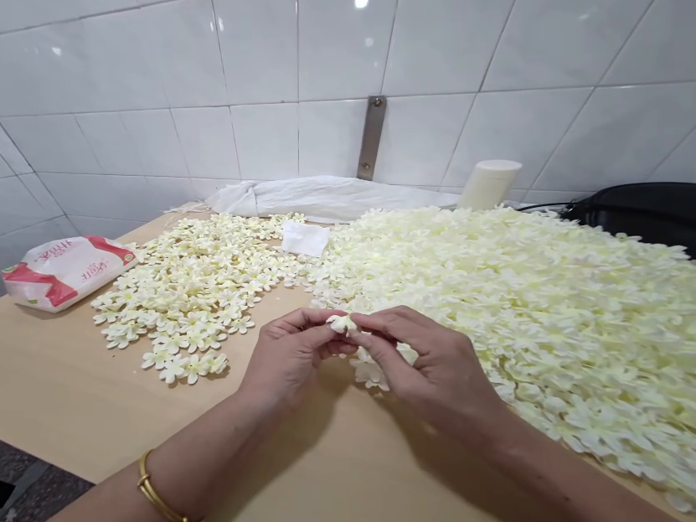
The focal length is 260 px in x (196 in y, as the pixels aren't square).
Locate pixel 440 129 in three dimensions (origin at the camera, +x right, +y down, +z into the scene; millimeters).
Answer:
(159, -315, 510)

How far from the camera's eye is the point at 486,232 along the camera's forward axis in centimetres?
40.9

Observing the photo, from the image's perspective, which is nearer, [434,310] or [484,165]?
[434,310]

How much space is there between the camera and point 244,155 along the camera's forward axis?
55.8cm

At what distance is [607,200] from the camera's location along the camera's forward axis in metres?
0.514

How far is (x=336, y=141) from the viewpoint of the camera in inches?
20.75

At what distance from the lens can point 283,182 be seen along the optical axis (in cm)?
56.0

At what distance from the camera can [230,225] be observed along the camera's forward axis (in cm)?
49.4

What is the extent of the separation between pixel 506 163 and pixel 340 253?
324 millimetres

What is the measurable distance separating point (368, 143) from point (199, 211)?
1.411 ft

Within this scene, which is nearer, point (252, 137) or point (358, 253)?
point (358, 253)

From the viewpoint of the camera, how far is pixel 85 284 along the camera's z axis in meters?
0.294

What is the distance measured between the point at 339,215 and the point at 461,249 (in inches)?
11.42

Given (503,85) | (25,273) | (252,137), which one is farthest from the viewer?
(252,137)

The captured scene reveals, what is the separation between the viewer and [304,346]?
207mm

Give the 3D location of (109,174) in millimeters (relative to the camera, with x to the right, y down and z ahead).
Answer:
(-693, -340, 618)

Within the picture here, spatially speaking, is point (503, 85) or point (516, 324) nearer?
point (516, 324)

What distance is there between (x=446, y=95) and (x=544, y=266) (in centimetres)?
39.5

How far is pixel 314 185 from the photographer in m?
0.550

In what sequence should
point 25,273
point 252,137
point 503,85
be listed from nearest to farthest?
point 25,273 → point 503,85 → point 252,137

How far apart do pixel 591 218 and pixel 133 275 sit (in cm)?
72.3

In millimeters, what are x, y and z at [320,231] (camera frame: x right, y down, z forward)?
(-47, -66, 437)

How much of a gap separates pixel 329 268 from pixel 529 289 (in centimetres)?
22.5
